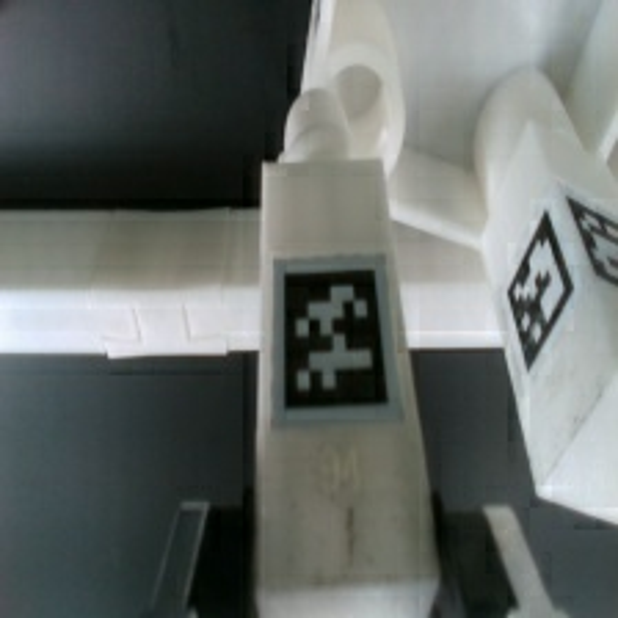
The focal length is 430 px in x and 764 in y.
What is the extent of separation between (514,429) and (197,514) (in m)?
0.219

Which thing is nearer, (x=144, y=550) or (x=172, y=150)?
(x=172, y=150)

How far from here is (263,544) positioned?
2.77 inches

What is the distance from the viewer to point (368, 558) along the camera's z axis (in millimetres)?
70

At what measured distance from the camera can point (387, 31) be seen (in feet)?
0.499

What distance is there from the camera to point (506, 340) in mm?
135

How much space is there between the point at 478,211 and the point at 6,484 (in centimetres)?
28.9

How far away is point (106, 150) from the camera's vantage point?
180 mm

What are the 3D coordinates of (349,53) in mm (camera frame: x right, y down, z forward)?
(11, -44, 135)

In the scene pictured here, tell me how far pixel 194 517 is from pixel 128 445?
20.1cm

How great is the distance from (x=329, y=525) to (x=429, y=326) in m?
0.116

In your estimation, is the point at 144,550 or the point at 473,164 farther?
the point at 144,550

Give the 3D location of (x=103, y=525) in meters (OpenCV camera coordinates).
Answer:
(-0.139, 0.082, 0.289)

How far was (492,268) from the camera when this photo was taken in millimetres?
147

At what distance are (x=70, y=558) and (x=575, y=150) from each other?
1.079 ft

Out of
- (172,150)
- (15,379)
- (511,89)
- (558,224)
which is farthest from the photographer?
(15,379)

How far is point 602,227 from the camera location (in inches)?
4.72

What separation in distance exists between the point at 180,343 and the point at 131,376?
7.1 cm

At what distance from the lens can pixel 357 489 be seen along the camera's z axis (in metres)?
0.074

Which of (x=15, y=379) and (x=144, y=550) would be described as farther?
(x=144, y=550)

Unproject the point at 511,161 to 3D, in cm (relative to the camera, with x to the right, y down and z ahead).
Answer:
(6.6, -2.7, 14.5)

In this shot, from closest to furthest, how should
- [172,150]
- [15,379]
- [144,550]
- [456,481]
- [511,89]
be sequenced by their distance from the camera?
[511,89]
[172,150]
[15,379]
[456,481]
[144,550]

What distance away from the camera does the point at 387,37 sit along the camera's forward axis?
150 millimetres
